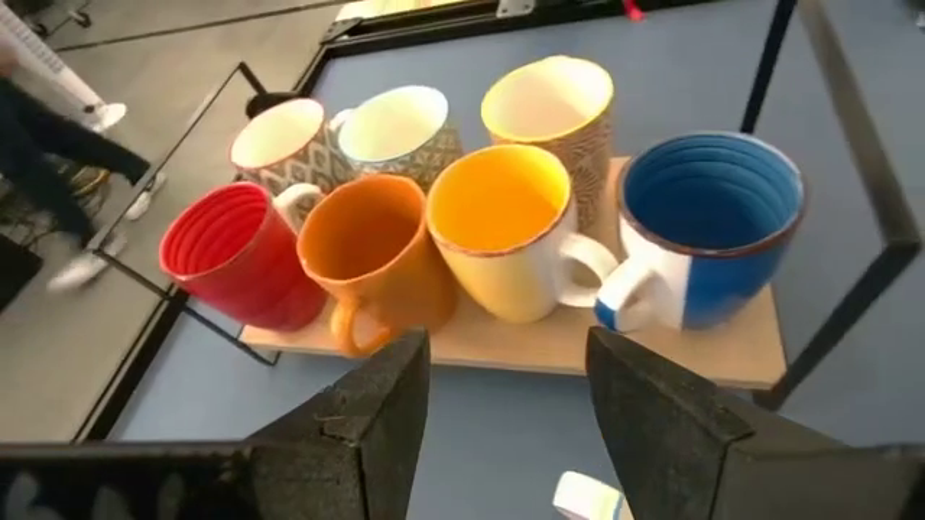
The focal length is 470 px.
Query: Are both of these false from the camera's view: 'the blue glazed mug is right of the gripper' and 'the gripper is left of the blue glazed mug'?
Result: no
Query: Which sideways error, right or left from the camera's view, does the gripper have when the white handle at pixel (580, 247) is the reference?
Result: left
